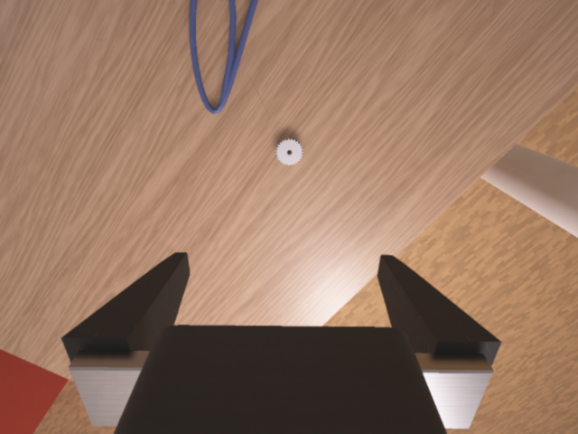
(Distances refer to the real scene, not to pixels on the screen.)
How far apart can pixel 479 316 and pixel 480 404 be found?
1.808ft

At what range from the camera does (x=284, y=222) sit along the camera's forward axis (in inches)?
17.75

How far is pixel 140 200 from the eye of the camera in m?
0.434

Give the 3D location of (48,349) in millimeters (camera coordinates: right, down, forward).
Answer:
(-375, 206, 537)

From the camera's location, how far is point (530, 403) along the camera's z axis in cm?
164.1

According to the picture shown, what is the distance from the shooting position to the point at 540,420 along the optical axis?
169.6 centimetres

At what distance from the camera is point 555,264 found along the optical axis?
4.283 ft

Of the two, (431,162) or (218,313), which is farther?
(218,313)

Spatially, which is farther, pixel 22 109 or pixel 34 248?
pixel 34 248

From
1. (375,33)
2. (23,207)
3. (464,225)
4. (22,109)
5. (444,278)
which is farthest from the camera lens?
(444,278)

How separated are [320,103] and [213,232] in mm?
211

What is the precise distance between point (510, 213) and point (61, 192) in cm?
131.9

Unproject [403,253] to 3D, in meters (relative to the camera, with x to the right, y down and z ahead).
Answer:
(0.422, 0.135, 1.273)

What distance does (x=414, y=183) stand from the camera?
1.412ft

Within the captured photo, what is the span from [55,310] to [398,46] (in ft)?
1.886

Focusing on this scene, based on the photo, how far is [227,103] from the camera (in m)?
0.386

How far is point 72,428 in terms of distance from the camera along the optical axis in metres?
1.658
